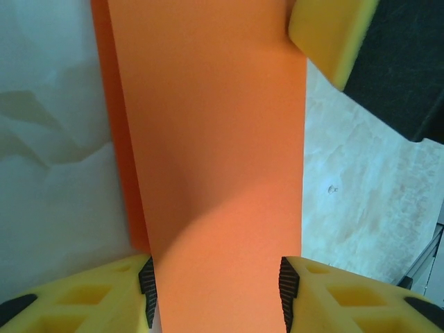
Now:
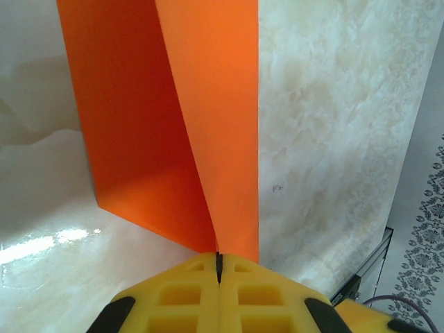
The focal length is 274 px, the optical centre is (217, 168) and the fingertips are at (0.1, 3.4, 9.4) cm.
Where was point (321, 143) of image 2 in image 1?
[376, 137]
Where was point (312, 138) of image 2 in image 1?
[368, 132]
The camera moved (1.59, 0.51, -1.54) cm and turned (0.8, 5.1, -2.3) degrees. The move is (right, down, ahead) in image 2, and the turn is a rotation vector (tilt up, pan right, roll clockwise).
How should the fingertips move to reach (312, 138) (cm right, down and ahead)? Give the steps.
Same point in image 1: (368, 132)
Lens distortion: small
With the camera's turn undone = (368, 132) rotated by (-0.8, -5.1, 2.3) degrees = (339, 143)
Shift in x = 339 - 312 = 27 px
Pixels from centre = 339 - 217 = 122 px
Depth = (focal length * move right - pixels from centre * move ahead) / shift = (274 * 1.59 - 122 * (-1.54)) / 27 = (435.66 - (-187.88)) / 27 = 623.54 / 27 = 23.1 cm
Right of the camera = (x - centre x) * depth / focal length = (312 - 217) * 23.1 / 274 = 8.0 cm
Down from the camera = (y - centre y) * depth / focal length = (138 - 168) * 23.1 / 274 = -2.5 cm
From the fingertips = (right, down, depth) - fingertips = (8.0, -2.5, 23.1) - (0.1, 3.4, 9.4) = (7.9, -5.9, 13.7) cm
Would closing now pinch that exact spot? no
